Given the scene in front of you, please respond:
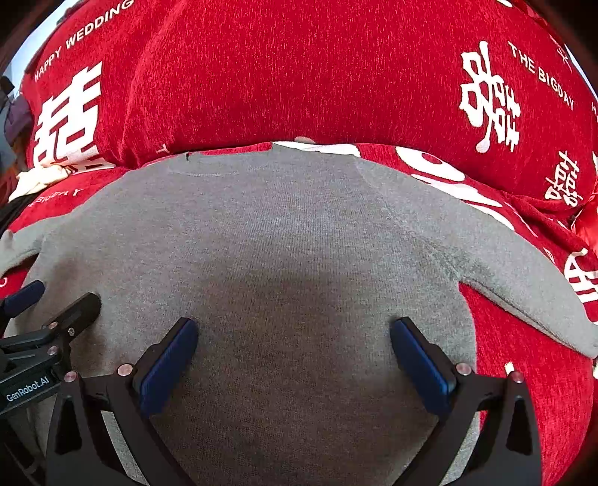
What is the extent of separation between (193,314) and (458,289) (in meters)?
0.167

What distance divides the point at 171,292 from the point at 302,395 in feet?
0.325

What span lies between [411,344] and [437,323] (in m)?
0.036

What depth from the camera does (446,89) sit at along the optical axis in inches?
8.04

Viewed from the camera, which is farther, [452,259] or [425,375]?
[452,259]

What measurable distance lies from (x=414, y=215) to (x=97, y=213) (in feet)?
1.104

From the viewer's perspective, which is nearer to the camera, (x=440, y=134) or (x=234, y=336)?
(x=234, y=336)

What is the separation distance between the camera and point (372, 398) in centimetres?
8.7

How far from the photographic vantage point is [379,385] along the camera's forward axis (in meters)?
0.091

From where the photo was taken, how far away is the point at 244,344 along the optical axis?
0.109 m

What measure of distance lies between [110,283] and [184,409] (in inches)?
4.42

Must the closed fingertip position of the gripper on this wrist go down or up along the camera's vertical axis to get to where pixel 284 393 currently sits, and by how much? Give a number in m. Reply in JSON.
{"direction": "down", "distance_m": 0.027}

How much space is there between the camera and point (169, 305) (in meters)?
0.124

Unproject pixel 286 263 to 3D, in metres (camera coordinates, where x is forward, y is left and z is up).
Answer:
(0.146, 0.005, -0.006)

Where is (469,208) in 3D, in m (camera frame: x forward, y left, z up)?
(0.190, -0.186, 0.048)

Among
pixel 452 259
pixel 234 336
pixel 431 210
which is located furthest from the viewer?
pixel 431 210

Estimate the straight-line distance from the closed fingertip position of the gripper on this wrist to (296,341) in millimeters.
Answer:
20

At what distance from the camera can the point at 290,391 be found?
9.2cm

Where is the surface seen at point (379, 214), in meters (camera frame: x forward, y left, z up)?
(0.178, -0.070, 0.032)

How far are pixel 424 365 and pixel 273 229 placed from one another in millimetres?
132

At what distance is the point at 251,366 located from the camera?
10.1 centimetres

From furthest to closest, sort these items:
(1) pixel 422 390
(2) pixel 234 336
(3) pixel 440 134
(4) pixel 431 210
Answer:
1. (3) pixel 440 134
2. (4) pixel 431 210
3. (2) pixel 234 336
4. (1) pixel 422 390

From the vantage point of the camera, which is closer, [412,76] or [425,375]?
[425,375]

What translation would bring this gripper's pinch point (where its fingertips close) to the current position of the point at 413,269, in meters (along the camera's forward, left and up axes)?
(0.006, -0.077, 0.027)

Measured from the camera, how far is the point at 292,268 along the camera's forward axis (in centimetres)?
14.3

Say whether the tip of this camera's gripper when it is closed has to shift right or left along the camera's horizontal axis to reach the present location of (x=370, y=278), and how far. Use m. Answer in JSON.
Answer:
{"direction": "right", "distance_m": 0.045}

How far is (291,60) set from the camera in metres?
0.218
